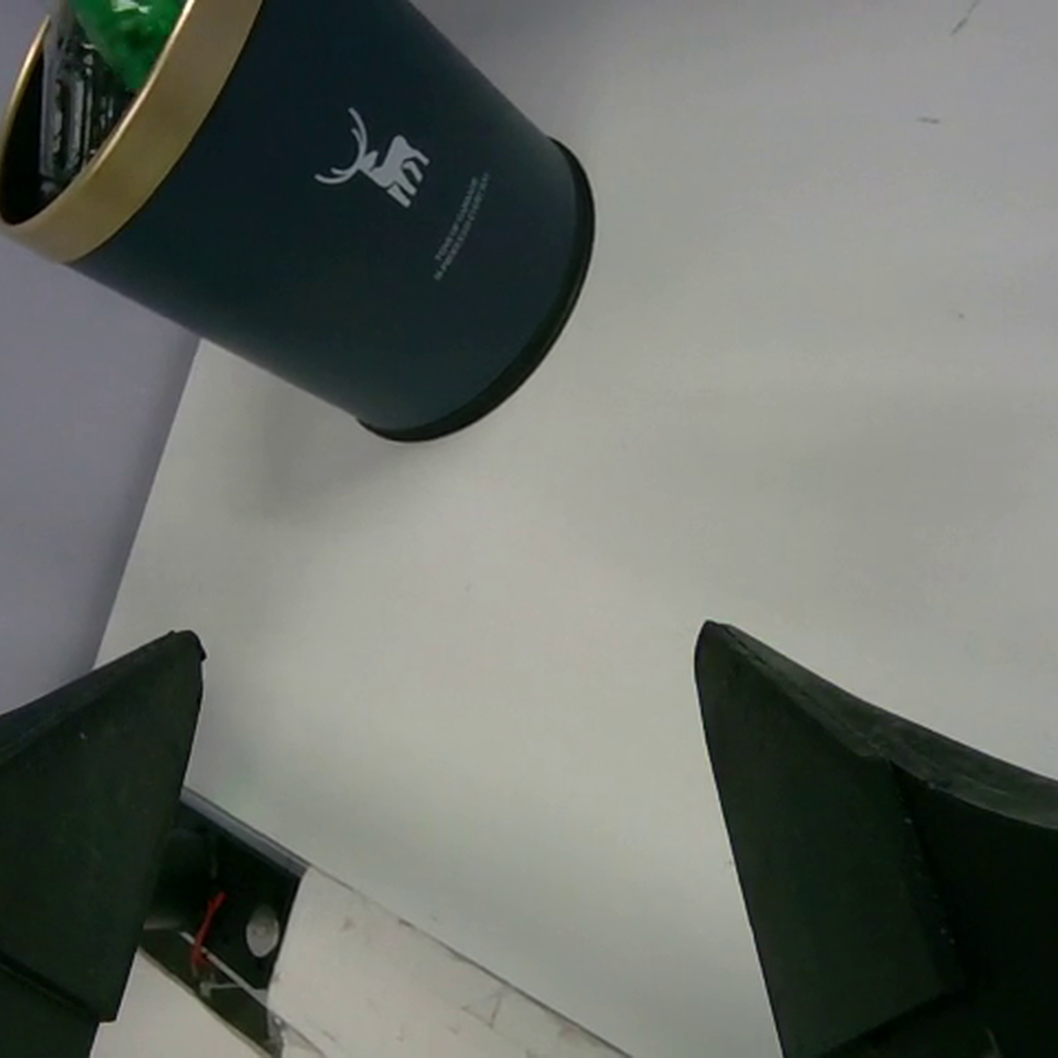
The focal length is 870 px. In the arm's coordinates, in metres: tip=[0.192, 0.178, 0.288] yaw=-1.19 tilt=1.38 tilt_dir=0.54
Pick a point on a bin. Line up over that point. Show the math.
Bin: at (320, 192)
Where the gripper would land: (917, 809)
Offset right in the picture ≈ -0.153 m
Offset up in the picture ≈ 0.278 m
Picture right, in the arm's axes = (cos(yaw), sin(yaw)) = (cos(-1.19), sin(-1.19)) = (0.372, -0.928)
Picture up, in the arm's axes = (-sin(yaw), cos(yaw)) = (0.928, 0.372)
Move = offset right * picture right + offset up * picture up = -0.153 * (0.372, -0.928) + 0.278 * (0.928, 0.372) = (0.201, 0.245) m
Target = tip + move = (0.192, 0.178) + (0.201, 0.245) = (0.393, 0.423) m
Distance to move = sqrt(0.201^2 + 0.245^2) = 0.317 m
Lined up already (within 0.02 m)? 0.317 >= 0.02, so no
